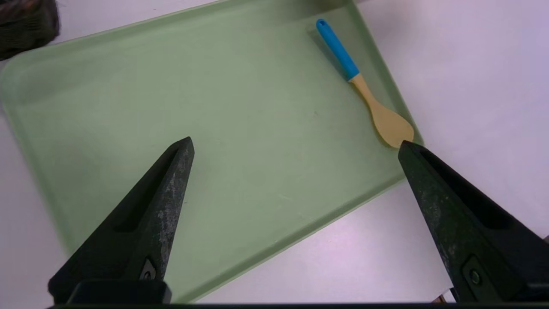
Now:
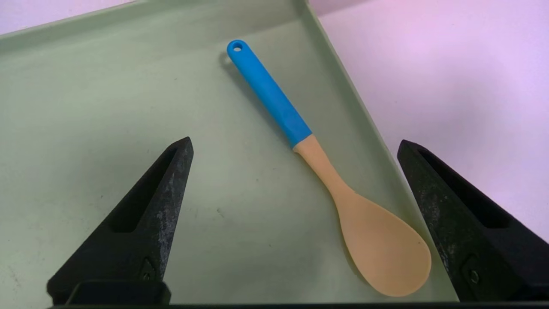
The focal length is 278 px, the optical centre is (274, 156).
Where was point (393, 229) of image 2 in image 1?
[397, 121]
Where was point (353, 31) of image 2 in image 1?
[373, 15]
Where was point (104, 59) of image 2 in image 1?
[240, 24]
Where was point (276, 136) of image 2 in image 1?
[338, 74]
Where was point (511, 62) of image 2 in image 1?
[452, 38]
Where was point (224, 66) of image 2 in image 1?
[308, 32]
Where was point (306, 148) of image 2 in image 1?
[356, 80]
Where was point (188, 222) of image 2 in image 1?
[301, 117]
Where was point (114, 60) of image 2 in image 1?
[246, 26]
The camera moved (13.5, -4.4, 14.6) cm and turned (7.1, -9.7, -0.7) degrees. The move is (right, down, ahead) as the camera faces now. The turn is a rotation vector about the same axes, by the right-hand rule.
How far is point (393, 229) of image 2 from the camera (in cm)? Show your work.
Same point in image 1: (397, 121)
Lens distortion: small
With the camera's turn undone = (397, 121) rotated by (-7.1, 9.7, 0.7) degrees = (457, 156)
Shift in y = 156 - 229 = -73 px
Pixels from centre = 156 - 156 = 0 px
Depth = (focal length × move down - pixels from centre × move ahead) / shift = (278 × (-4.4) - 0 × 14.6) / (-73) = (-1223.2 - 0) / (-73) = -1223.2 / (-73) = 16.8 cm
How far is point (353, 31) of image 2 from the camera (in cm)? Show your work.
Same point in image 1: (373, 15)
Lens distortion: small
With the camera's turn undone = (373, 15) rotated by (-7.1, 9.7, 0.7) degrees = (424, 49)
Shift in x = 424 - 353 = 71 px
Pixels from centre = 424 - 274 = 150 px
Depth = (focal length × move right - pixels from centre × move ahead) / shift = (278 × 13.5 - 150 × 14.6) / 71 = (3753 - 2190) / 71 = 1563 / 71 = 22.0 cm
